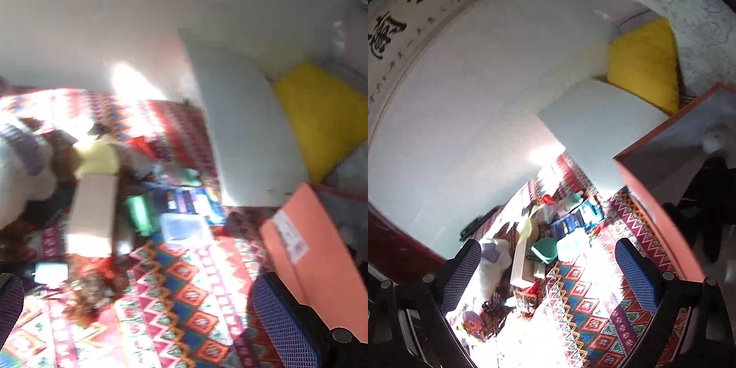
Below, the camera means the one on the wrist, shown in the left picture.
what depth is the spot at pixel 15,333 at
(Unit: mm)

Its depth is about 197mm.

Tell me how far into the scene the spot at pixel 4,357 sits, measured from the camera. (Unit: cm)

Depth: 16.9cm.

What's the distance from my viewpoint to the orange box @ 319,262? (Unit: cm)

Somewhere near 30.2cm.

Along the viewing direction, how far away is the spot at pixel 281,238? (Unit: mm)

368mm, roughly.

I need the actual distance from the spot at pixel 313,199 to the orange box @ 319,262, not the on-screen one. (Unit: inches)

I'd say 3.6in.

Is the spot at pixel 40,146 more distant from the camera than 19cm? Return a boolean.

true

